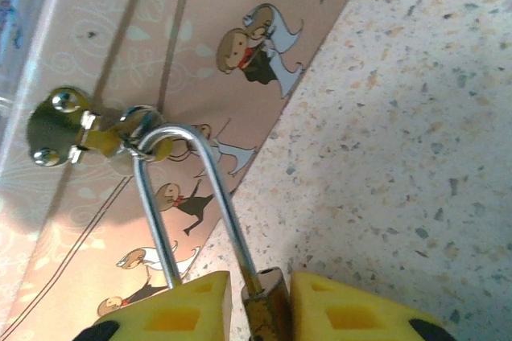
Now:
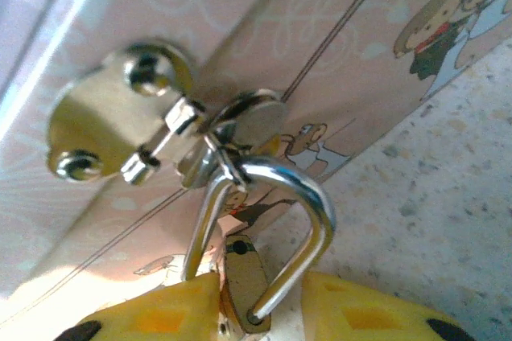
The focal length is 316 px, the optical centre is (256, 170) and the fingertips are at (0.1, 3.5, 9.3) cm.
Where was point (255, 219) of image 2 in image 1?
[202, 213]
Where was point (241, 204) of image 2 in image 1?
[178, 196]
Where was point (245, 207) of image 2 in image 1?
[184, 199]
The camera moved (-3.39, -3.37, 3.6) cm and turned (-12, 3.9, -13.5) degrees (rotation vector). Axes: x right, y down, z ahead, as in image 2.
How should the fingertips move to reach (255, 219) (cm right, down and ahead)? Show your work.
Match in image 1: (202, 213)
Lens distortion: small
With the camera's turn undone = (202, 213) rotated by (12, -3.9, 13.5) degrees = (179, 131)
Parallax in y = 131 - 219 = -88 px
Pixels from centre = 131 - 170 = -39 px
Depth = (focal length · move down - pixels from centre · move ahead) / parallax = (316 · (-3.37) - (-39) · 3.6) / (-88) = (-1064.92 - (-140.4)) / (-88) = -924.52 / (-88) = 10.5 cm
Right of the camera = (x - centre x) · depth / focal length = (255 - 256) · 10.5 / 316 = 0.0 cm
Down from the camera = (y - centre y) · depth / focal length = (219 - 170) · 10.5 / 316 = 1.6 cm
Offset = (right, down, depth) - fingertips = (0.0, 1.6, 10.5) - (0.1, 3.5, 9.3) = (-0.1, -1.9, 1.2) cm
If I closed now, would that point be between the fingertips? no
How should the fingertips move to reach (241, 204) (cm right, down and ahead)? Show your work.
Match in image 1: (178, 196)
Lens distortion: small
With the camera's turn undone = (178, 196) rotated by (12, -3.9, 13.5) degrees = (158, 108)
Parallax in y = 108 - 204 = -96 px
Pixels from centre = 108 - 170 = -62 px
Depth = (focal length · move down - pixels from centre · move ahead) / parallax = (316 · (-3.37) - (-62) · 3.6) / (-96) = (-1064.92 - (-223.2)) / (-96) = -841.72 / (-96) = 8.8 cm
Right of the camera = (x - centre x) · depth / focal length = (241 - 256) · 8.8 / 316 = -0.4 cm
Down from the camera = (y - centre y) · depth / focal length = (204 - 170) · 8.8 / 316 = 0.9 cm
Offset = (right, down, depth) - fingertips = (-0.4, 0.9, 8.8) - (0.1, 3.5, 9.3) = (-0.5, -2.6, -0.5) cm
If I closed now, would that point be between the fingertips? no
